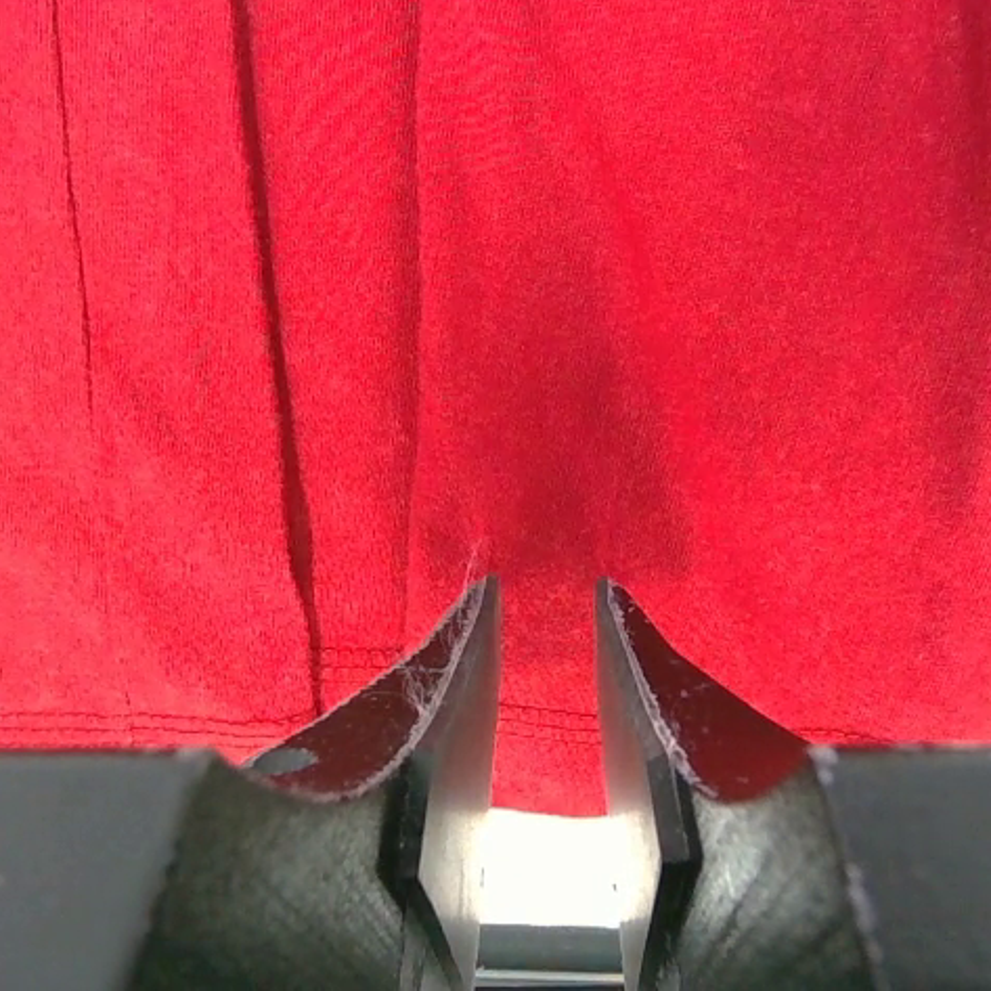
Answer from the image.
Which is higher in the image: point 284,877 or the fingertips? the fingertips
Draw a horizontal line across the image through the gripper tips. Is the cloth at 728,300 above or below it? above
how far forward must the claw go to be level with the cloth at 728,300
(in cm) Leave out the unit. 3.7
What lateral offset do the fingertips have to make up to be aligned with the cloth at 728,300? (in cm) right 3.2
